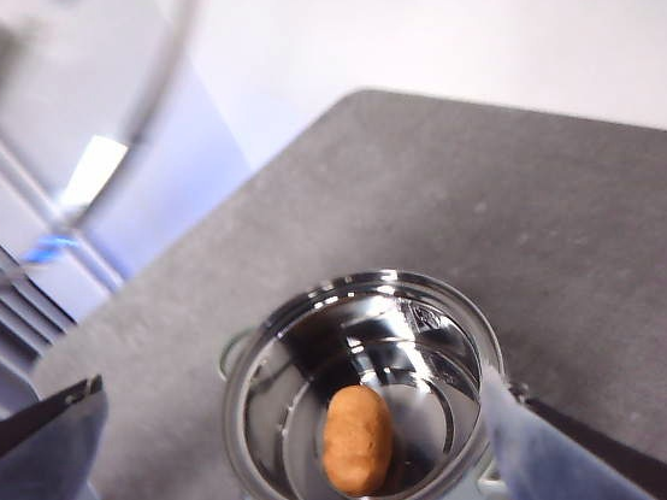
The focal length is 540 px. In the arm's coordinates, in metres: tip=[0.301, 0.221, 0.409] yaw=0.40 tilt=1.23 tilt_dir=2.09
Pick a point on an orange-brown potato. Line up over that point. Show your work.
Orange-brown potato: pixel (358, 440)
Where the gripper would land: below the image
Offset right in the image ≈ -0.042 m
Offset up in the image ≈ 0.161 m
Image right, in the arm's axes = (cos(yaw), sin(yaw)) = (cos(0.40), sin(0.40)) = (0.921, 0.389)
Image up, in the arm's axes = (-sin(yaw), cos(yaw)) = (-0.389, 0.921)
Move = offset right × image right + offset up × image up = -0.042 × (0.921, 0.389) + 0.161 × (-0.389, 0.921) = (-0.101, 0.132) m
Goal = tip + move = (0.301, 0.221) + (-0.101, 0.132) = (0.200, 0.353) m
Distance to move = √((-0.101)² + 0.132²) = 0.166 m
Lined up before the move (within 0.02 m)? 0.166 ≥ 0.02, so no
